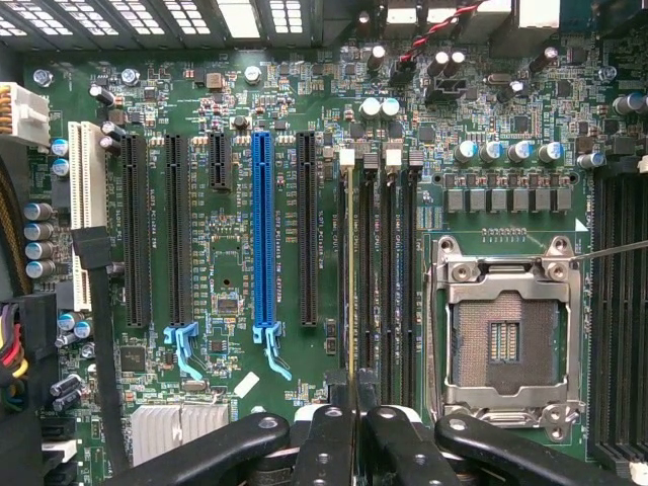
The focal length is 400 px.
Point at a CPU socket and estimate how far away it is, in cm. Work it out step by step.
Location: (509, 309)
Endpoints: (426, 339), (580, 339)
Size in pixels = 580 − 426 = 154 px
Actual size ≈ 7.7 cm
Distance = focal length × actual size / size in pixels = 400 × 7.7 / 154 = 20.0 cm
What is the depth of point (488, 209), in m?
0.19
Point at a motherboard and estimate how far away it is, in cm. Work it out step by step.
Location: (316, 212)
Endpoints: (29, 270), (591, 248)
Size in pixels = √((591 − 29)² + (270 − 248)²) = 562 px
Actual size ≈ 27.3 cm
Distance = focal length × actual size / size in pixels = 400 × 27.3 / 562 = 19.4 cm
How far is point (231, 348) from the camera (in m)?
0.20
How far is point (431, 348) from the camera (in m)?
0.20
